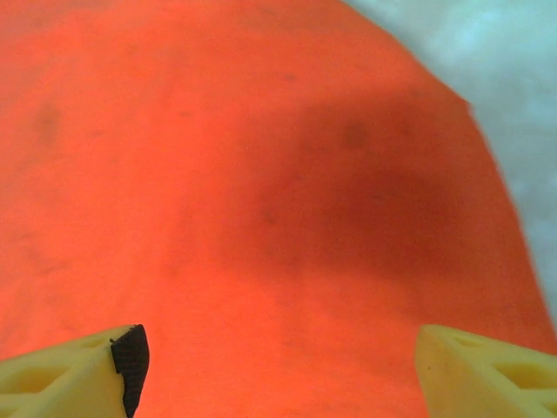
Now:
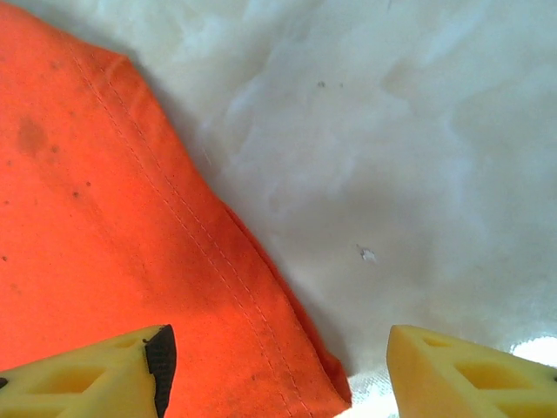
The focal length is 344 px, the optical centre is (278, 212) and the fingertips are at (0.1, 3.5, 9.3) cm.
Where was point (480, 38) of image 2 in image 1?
out of view
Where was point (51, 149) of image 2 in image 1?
[369, 152]
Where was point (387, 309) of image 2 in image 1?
out of view
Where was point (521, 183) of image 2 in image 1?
out of view
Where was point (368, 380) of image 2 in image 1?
out of view
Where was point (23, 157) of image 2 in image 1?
[340, 148]
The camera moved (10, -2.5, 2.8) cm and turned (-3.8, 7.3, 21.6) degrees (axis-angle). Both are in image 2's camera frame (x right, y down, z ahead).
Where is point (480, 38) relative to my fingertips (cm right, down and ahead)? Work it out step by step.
Same point in image 1: out of view, so can't triangulate
Depth ~ 10.3 cm
Right of the camera ~ 6.2 cm
Down from the camera ~ -5.3 cm
Offset = (right, down, depth) - fingertips = (6.2, -5.3, 10.3) - (0.1, 3.5, 9.3) = (6.1, -8.8, 1.0) cm
If I closed now, would that point be between the fingertips? no
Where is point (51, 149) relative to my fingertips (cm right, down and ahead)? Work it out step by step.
Same point in image 1: (369, 152)
Lens distortion: small
Corrected for the turn = (369, 152) rotated by (3.8, -7.3, -21.6) degrees = (293, 109)
Disparity in x = 293 - 51 = 242 px
Pixels from centre = 293 - 278 = 15 px
Depth = (focal length * move right - pixels from centre * move ahead) / disparity = (344 * 10 - 15 * 2.8) / 242 = (3440 - 42) / 242 = 3398 / 242 = 14.0 cm
Right of the camera ~ -9.4 cm
Down from the camera ~ -2.6 cm
Offset = (right, down, depth) - fingertips = (-9.4, -2.6, 14.0) - (0.1, 3.5, 9.3) = (-9.5, -6.1, 4.7) cm
If I closed now, would that point be between the fingertips? no
